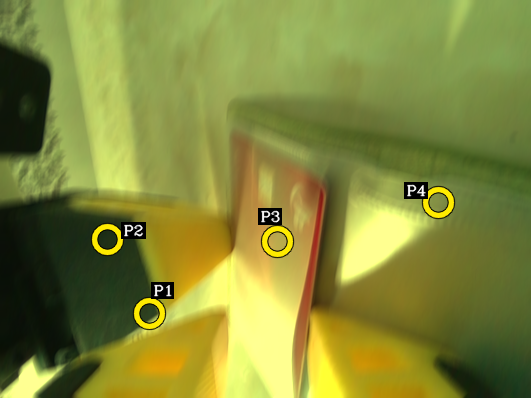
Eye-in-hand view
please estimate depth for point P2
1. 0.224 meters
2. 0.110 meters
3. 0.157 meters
2
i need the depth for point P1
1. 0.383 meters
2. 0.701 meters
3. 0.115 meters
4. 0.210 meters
3
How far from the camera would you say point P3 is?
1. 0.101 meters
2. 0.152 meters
1
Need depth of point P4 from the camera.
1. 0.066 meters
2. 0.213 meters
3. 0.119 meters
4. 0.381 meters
1
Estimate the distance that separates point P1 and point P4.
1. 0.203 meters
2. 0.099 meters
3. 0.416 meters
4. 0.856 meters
2
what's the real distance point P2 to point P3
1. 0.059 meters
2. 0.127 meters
1
